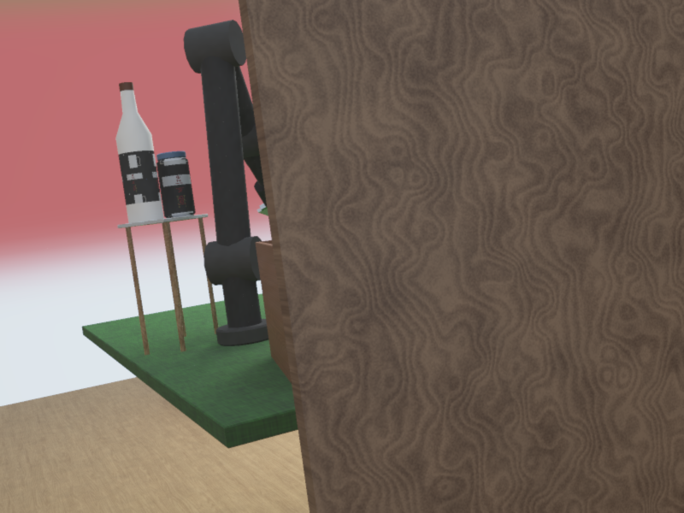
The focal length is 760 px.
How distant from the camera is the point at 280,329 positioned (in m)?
1.237

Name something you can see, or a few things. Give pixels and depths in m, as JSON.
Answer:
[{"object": "jar", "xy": [175, 184], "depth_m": 1.722}, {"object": "bottle", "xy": [137, 162], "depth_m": 1.624}]

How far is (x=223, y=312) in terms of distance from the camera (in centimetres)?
222.7

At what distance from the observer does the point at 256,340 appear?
1.621m

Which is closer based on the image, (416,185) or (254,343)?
(416,185)

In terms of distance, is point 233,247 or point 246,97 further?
point 246,97

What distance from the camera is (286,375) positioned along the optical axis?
4.096 feet

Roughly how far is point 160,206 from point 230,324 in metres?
0.299

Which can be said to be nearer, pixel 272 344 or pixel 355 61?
pixel 355 61

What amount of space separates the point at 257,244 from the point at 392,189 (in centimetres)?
68.6

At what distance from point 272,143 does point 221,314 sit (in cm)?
155.7

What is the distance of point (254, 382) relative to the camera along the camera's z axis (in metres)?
1.246

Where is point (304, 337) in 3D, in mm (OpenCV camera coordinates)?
(-34, 75, 703)

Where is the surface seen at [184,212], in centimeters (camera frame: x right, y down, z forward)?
(-35.9, -10.0, 173.0)

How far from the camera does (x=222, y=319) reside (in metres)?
2.079

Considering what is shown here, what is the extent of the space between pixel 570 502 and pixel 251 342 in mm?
898

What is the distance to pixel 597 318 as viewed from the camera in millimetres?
858

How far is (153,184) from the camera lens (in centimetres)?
164.4
